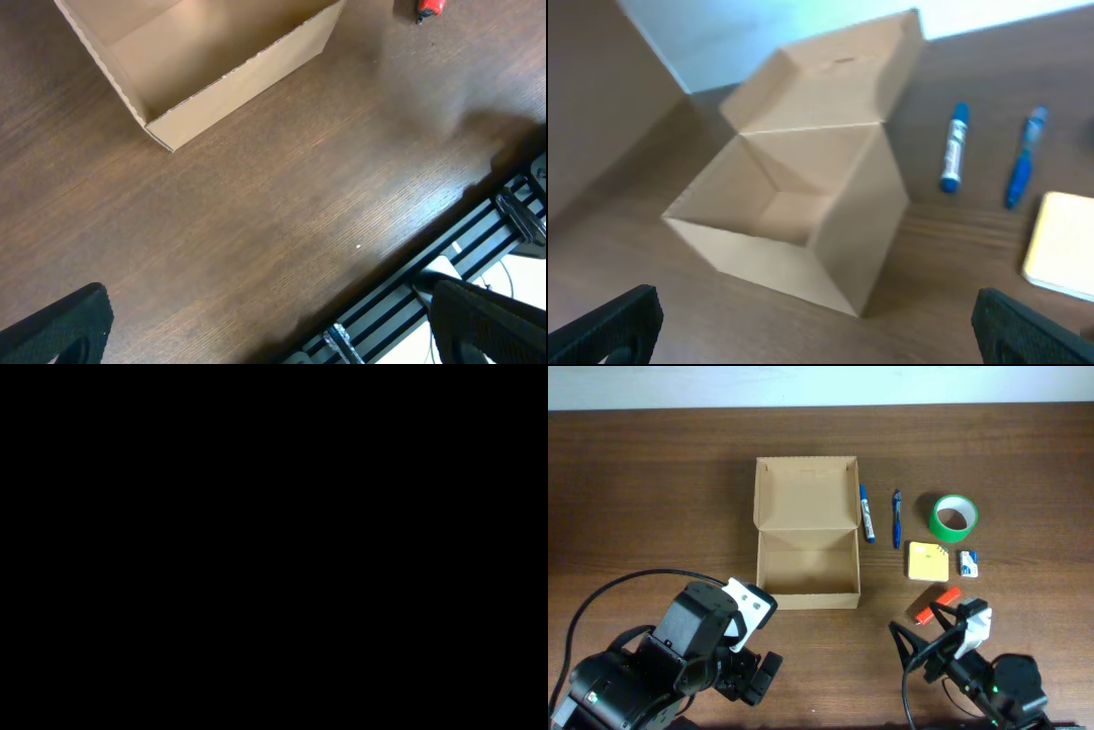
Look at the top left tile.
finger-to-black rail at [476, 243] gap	13.1 inches
